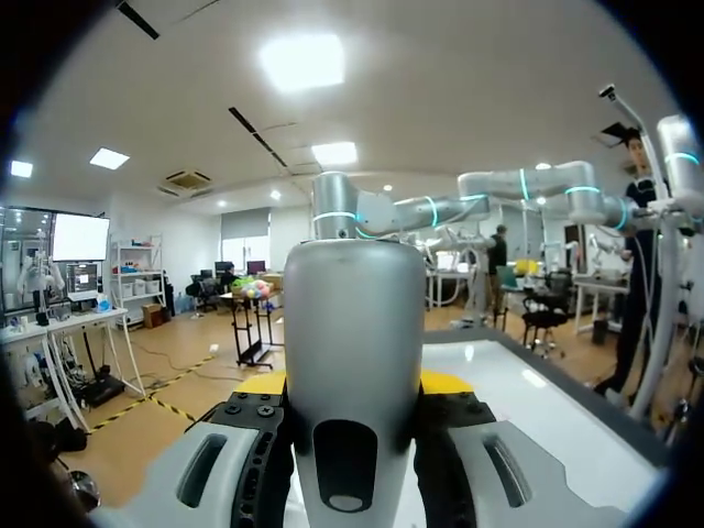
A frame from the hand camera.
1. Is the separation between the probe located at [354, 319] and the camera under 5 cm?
No.
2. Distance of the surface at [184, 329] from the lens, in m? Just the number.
3.032
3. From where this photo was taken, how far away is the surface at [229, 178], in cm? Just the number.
351.3
